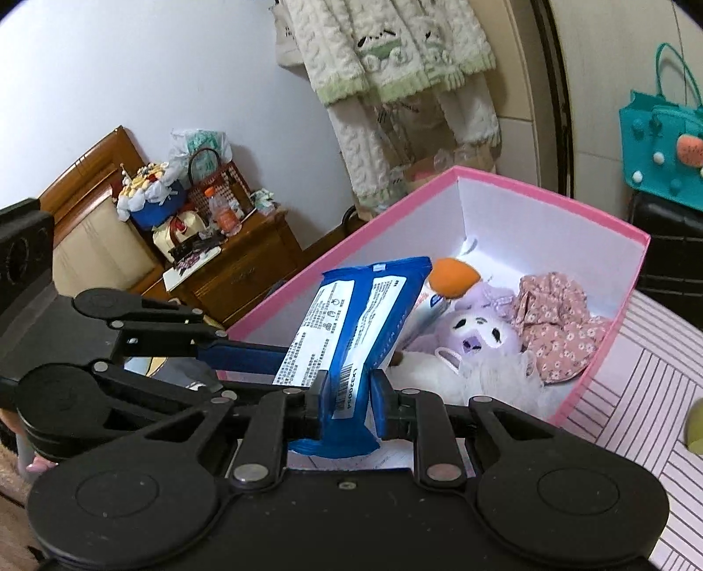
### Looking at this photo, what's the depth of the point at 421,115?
108.8 centimeters.

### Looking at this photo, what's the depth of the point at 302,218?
145.7 centimeters.

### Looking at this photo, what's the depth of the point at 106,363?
12.1 centimeters.

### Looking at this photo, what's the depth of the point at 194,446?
6.3 centimeters.

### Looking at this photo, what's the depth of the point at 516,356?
19.7 centimeters.

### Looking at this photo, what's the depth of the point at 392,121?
122.9 centimeters.

